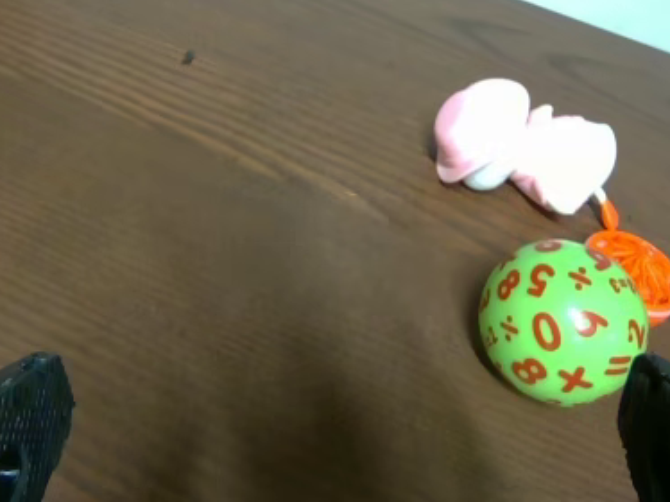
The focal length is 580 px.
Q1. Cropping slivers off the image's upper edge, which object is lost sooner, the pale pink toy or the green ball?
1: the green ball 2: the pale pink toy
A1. 2: the pale pink toy

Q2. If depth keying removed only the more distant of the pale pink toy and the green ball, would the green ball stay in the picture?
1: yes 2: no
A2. 1: yes

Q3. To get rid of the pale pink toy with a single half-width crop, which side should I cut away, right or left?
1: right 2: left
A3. 1: right

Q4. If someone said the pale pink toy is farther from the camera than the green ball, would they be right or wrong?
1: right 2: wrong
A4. 1: right

